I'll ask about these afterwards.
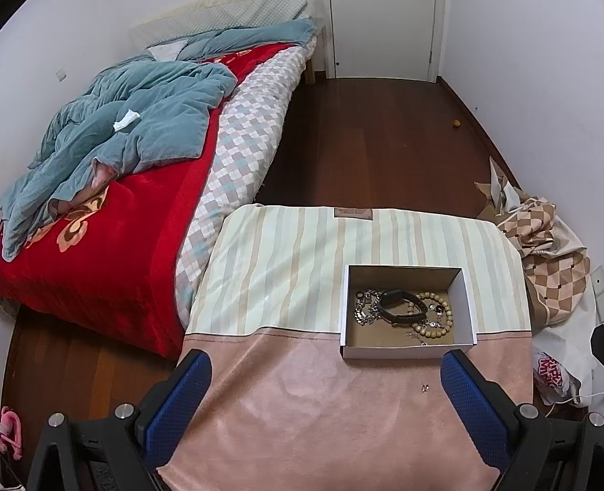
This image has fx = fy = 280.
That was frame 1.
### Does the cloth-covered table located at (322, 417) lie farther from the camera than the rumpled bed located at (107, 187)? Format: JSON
{"result": false}

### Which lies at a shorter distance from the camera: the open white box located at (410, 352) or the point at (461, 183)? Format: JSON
{"result": "open white box located at (410, 352)"}

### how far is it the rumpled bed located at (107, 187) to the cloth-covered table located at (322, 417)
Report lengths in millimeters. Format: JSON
{"result_mm": 788}

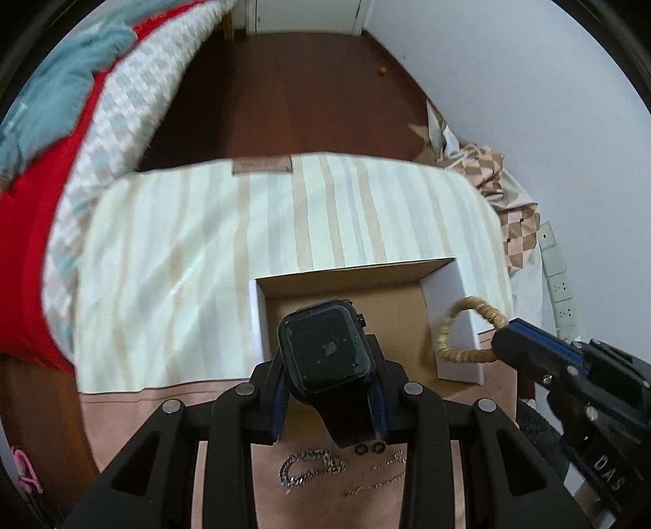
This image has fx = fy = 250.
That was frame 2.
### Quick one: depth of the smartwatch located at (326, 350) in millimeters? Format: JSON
{"result_mm": 88}

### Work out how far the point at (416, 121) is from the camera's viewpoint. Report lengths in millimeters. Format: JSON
{"result_mm": 1029}

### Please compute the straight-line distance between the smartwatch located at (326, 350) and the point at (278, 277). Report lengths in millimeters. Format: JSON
{"result_mm": 101}

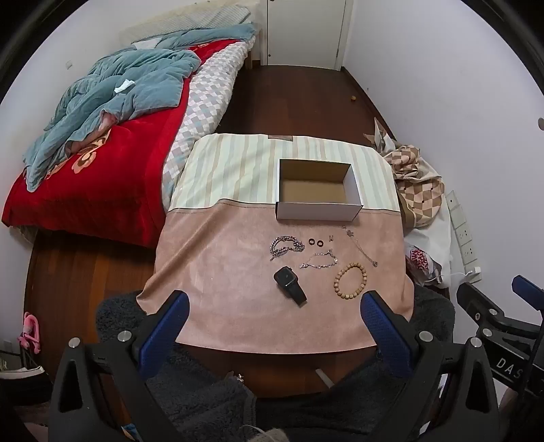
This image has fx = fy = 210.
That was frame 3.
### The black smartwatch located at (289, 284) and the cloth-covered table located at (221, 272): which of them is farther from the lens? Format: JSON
{"result": "cloth-covered table"}

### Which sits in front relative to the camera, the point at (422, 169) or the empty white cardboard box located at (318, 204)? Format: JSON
{"result": "empty white cardboard box located at (318, 204)"}

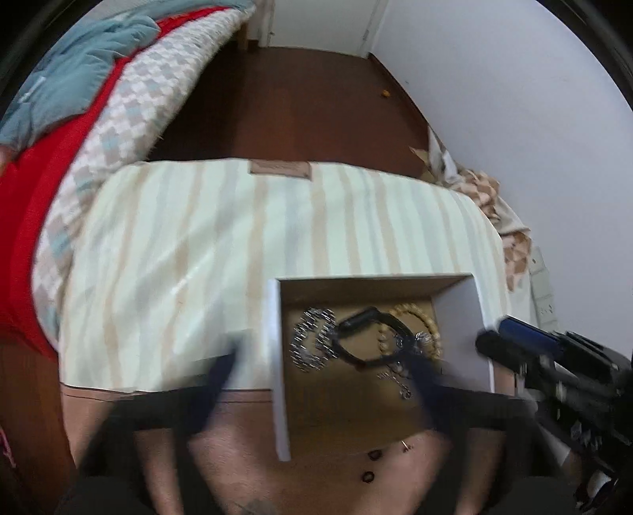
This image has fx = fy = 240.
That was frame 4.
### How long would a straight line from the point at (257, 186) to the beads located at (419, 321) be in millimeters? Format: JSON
{"result_mm": 228}

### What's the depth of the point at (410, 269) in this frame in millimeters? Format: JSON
{"result_mm": 259}

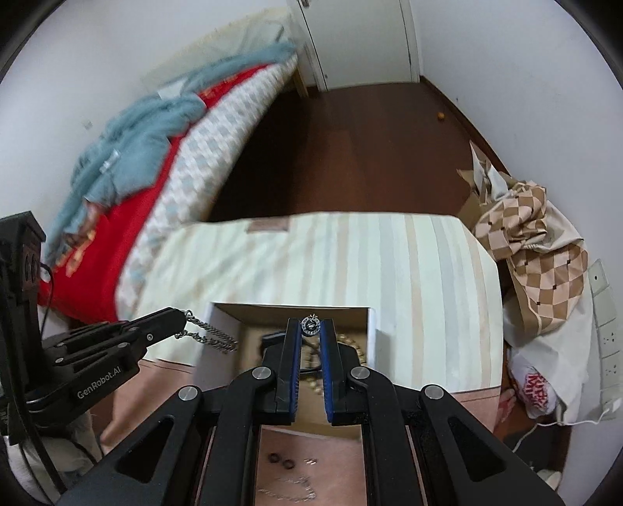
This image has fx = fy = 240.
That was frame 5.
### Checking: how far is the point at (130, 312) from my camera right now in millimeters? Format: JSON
{"result_mm": 373}

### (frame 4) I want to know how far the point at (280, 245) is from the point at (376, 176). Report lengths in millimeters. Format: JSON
{"result_mm": 163}

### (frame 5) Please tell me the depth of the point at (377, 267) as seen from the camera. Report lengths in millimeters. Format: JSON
{"result_mm": 300}

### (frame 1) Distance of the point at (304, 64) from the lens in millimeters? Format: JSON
{"result_mm": 1274}

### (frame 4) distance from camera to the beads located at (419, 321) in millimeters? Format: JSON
{"result_mm": 237}

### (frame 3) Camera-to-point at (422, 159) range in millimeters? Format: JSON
{"result_mm": 840}

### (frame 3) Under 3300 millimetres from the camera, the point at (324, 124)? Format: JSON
{"result": true}

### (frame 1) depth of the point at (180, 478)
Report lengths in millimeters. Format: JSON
{"result_mm": 283}

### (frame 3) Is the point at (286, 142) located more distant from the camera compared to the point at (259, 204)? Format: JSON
{"result": true}

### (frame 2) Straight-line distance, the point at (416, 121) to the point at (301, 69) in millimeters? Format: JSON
{"result_mm": 706}

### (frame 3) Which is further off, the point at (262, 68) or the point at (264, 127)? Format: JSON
{"result": "point at (262, 68)"}

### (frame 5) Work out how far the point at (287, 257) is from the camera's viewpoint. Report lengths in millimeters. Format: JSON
{"result_mm": 339}

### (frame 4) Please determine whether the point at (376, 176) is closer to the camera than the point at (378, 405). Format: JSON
{"result": false}

